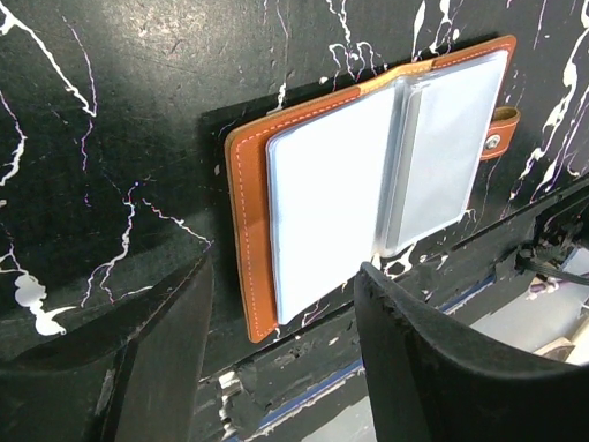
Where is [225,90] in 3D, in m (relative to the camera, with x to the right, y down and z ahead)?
(-0.022, -0.041, 0.141)

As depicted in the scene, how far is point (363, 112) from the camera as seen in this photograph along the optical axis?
16.6 cm

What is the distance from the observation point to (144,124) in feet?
0.432

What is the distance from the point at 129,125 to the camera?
12.9 centimetres

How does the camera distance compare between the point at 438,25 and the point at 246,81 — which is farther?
the point at 438,25

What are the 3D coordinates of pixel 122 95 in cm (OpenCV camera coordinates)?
(-4.8, -3.5, 12.3)

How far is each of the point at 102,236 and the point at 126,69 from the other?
54 mm

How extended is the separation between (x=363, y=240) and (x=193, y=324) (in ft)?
0.362

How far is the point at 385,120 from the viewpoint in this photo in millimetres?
176

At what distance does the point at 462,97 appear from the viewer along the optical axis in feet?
0.630

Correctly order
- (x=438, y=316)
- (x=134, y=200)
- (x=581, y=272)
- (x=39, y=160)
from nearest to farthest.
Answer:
(x=438, y=316)
(x=39, y=160)
(x=134, y=200)
(x=581, y=272)

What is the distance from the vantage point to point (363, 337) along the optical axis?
5.10 inches

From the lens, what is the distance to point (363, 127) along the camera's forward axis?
0.169m

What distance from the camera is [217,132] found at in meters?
0.148

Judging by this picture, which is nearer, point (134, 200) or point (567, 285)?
point (134, 200)

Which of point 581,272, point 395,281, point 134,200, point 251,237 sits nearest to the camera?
point 134,200

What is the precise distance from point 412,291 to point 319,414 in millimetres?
110

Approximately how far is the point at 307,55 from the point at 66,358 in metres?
0.121

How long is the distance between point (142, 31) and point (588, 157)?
0.382m

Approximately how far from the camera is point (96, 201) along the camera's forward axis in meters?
0.136

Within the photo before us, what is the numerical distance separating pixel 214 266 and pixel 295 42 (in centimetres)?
9.0

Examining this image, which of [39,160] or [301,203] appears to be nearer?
[39,160]

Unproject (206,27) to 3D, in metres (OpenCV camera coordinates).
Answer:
(-0.025, -0.055, 0.127)
